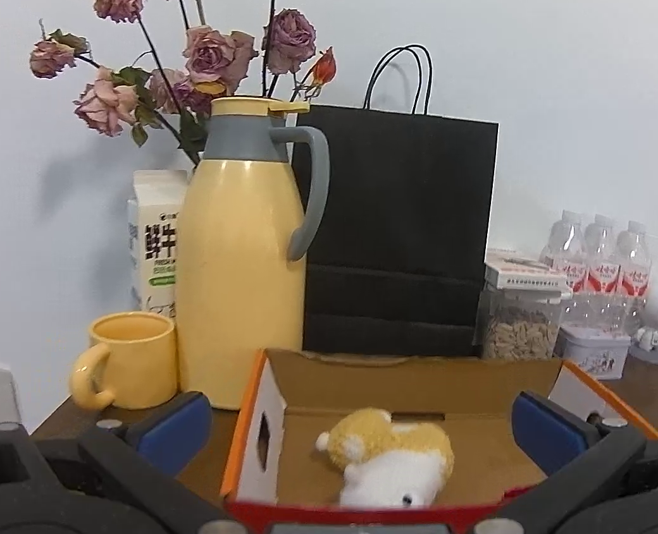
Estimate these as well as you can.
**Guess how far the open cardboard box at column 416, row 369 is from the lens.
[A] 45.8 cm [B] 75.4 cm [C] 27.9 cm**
[A]

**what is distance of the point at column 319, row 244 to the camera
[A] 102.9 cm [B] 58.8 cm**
[B]

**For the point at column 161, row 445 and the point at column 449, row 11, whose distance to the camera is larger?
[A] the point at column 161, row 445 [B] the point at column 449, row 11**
[B]

